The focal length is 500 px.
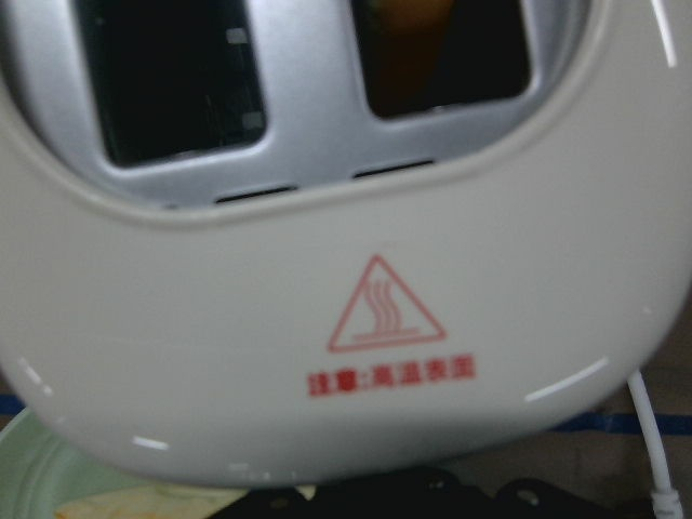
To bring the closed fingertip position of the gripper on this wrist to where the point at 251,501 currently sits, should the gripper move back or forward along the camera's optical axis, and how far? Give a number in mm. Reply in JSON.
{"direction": "back", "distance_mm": 55}

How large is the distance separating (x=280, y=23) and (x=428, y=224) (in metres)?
0.039

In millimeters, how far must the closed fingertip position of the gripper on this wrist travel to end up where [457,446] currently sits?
83

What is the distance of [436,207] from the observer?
0.077 meters

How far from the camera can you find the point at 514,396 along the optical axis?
0.080m

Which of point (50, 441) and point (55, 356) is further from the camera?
point (50, 441)

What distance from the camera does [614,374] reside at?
8.3cm

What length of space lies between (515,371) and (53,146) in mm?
82

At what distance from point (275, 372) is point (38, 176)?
0.157ft

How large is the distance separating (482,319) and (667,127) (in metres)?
0.041

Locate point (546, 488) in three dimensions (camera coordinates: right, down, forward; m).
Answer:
(0.041, 0.050, 0.106)

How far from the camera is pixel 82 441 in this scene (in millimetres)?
83

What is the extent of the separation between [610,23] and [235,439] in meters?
0.087

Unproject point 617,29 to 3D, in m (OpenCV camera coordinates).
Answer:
(0.040, -0.034, 0.075)

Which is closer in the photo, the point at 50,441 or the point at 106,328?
the point at 106,328

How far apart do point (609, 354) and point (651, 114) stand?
3.8 centimetres

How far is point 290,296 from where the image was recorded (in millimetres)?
78

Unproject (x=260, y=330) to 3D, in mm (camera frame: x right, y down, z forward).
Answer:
(-14, 12, 78)

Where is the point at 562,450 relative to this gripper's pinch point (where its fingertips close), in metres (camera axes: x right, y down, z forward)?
(0.090, 0.033, 0.079)

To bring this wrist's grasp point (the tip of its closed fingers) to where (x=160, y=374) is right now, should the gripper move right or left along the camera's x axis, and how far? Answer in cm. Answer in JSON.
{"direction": "left", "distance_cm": 4.1}

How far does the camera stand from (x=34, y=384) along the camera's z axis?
8.2cm

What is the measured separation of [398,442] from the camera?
8.1 centimetres

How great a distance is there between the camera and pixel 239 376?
0.079 metres

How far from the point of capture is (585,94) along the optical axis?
7.6cm

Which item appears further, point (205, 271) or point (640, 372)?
point (640, 372)
